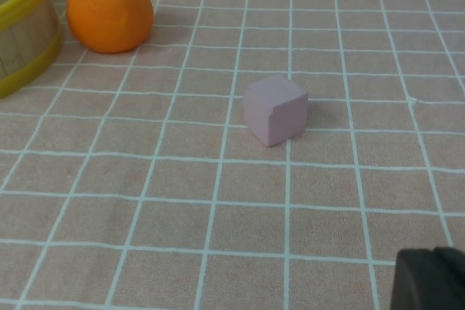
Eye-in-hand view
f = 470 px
Q1. If I want a cropped picture showing the orange at <110, 8> without the pink cube at <275, 98>, should I cut from the left or right side?
A1. Right.

Q2. Which way should the orange at <110, 8> slide to reach the nearer side edge of the photo, right or left?
A2. Left.

